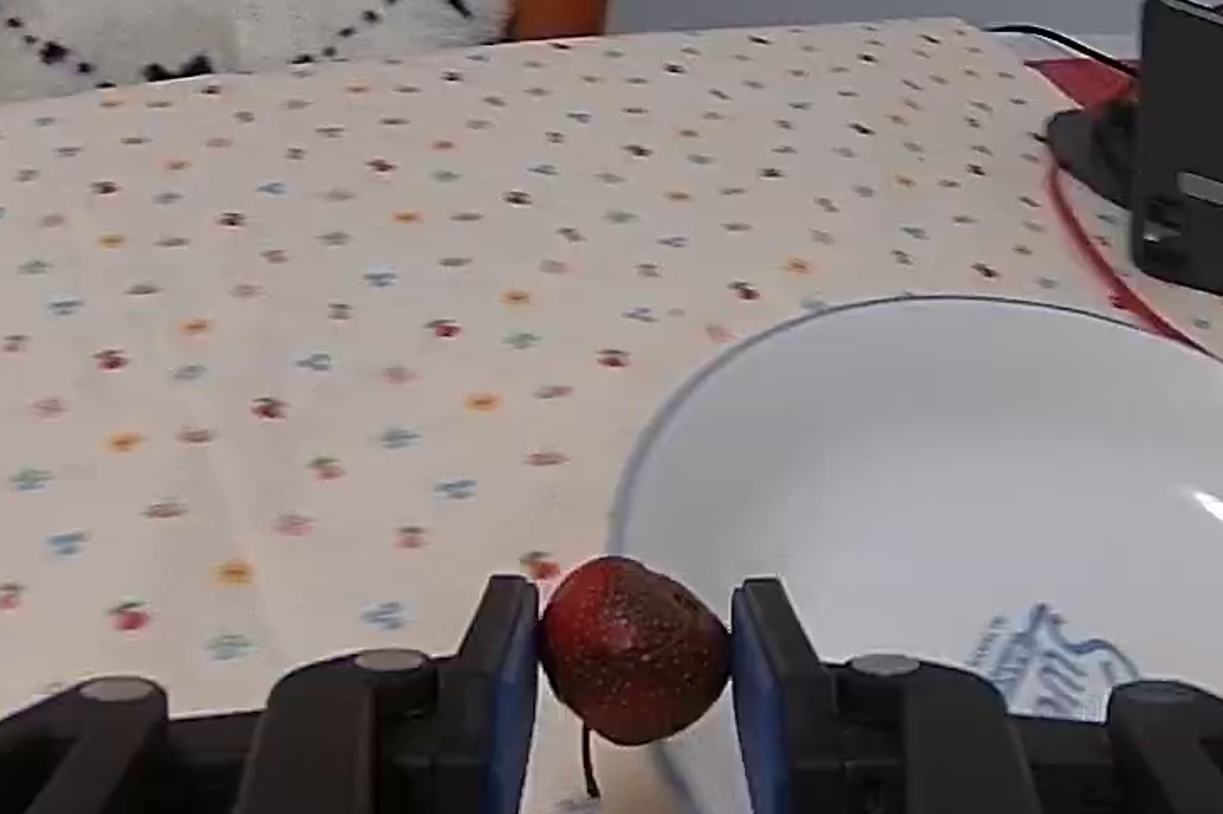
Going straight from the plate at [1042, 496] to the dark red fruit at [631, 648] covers 17.9 centimetres.
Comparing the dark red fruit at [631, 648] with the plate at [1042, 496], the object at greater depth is the plate.
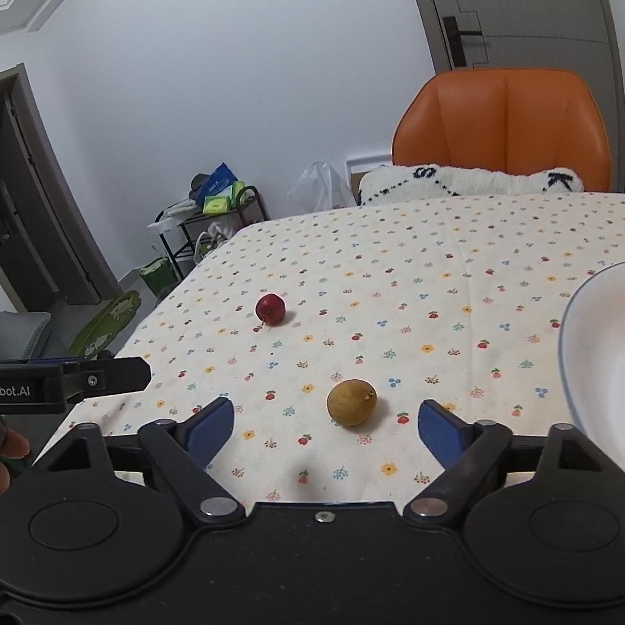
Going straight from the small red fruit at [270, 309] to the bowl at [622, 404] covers 25.7 centimetres.
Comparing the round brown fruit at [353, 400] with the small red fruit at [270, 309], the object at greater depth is the small red fruit.
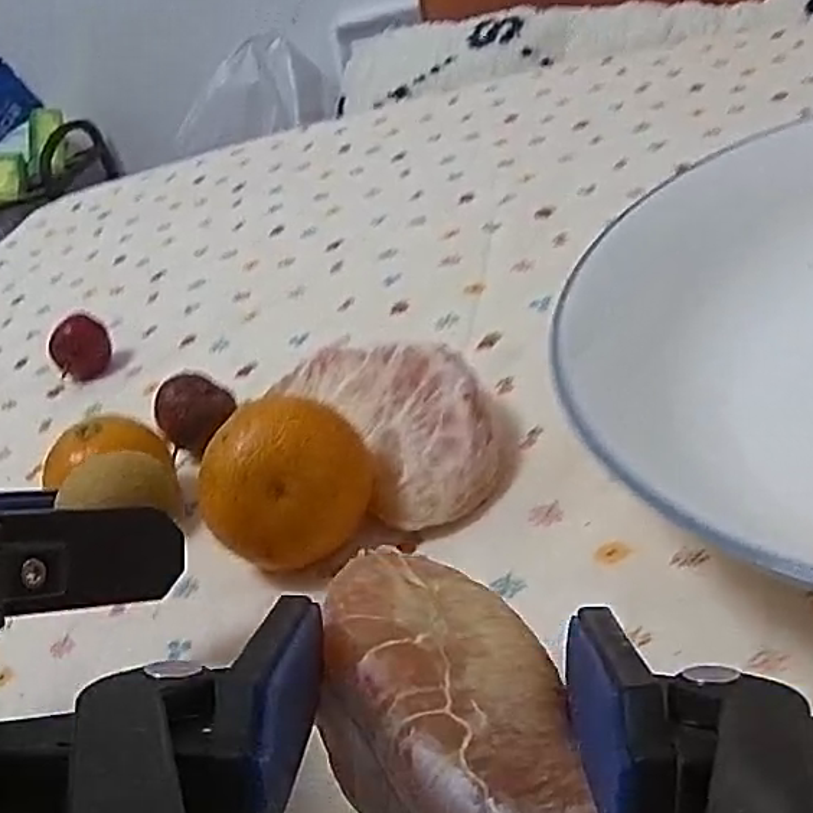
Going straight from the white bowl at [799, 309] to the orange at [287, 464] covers 14.3 centimetres.
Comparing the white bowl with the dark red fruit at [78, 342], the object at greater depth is the dark red fruit.
